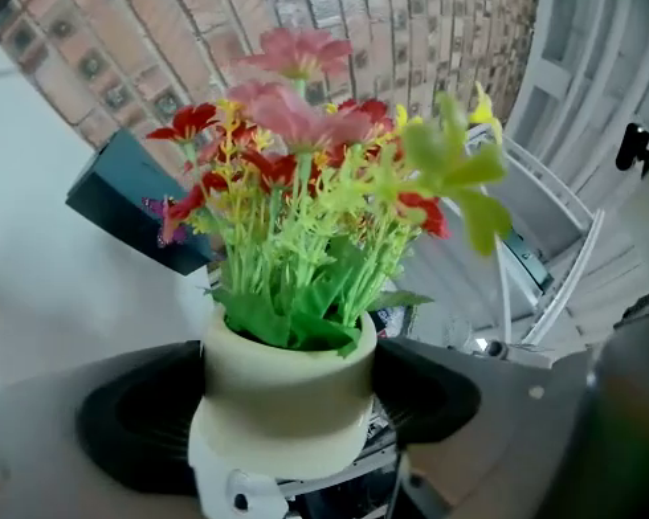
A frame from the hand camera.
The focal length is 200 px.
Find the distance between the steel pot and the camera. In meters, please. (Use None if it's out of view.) None
The point at (122, 199) from the point at (469, 266), distance, in meters? 0.860 m
If you measured from the camera, would the point at (440, 293) or the point at (322, 363) be closer? the point at (322, 363)
distance from camera to the cream flower pot, in meters? (Use None if it's out of view.) 0.072 m
